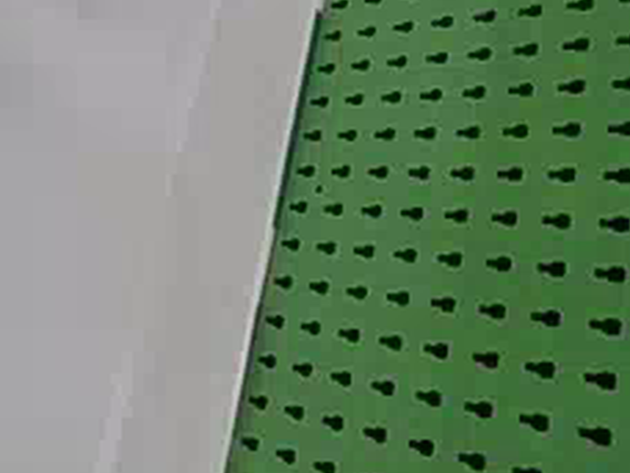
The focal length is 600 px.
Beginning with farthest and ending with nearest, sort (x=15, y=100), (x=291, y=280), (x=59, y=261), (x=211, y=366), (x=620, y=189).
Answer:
(x=291, y=280) > (x=211, y=366) > (x=620, y=189) > (x=59, y=261) > (x=15, y=100)

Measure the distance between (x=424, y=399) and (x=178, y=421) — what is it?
26.0cm

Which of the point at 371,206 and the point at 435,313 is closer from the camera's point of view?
the point at 435,313

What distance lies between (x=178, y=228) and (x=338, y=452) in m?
0.298

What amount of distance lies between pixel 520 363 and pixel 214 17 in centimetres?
47.5

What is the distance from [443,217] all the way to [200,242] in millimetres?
270

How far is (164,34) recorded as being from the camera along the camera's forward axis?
576 mm

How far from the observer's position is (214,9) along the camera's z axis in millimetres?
638

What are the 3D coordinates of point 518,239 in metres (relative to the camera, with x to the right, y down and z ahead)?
(0.204, 0.002, 0.647)

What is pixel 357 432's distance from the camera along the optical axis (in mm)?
659

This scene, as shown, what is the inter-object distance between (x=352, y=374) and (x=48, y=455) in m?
0.331

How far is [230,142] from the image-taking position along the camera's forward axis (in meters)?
0.682

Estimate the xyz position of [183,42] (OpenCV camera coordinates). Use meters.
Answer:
(-0.136, -0.201, 0.602)

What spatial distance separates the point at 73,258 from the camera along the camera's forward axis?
0.501m

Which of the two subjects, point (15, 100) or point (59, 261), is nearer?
point (15, 100)

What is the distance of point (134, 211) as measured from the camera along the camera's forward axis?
0.559 m

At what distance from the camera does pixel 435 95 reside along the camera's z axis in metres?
0.738

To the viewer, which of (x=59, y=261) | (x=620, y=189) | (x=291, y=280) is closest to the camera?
(x=59, y=261)

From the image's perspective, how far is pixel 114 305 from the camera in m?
0.545

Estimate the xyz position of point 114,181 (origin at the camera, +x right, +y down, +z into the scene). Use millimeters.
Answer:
(-187, -52, 535)

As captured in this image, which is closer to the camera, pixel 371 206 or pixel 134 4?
pixel 134 4

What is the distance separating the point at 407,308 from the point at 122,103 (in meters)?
0.370

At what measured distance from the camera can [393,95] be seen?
761mm
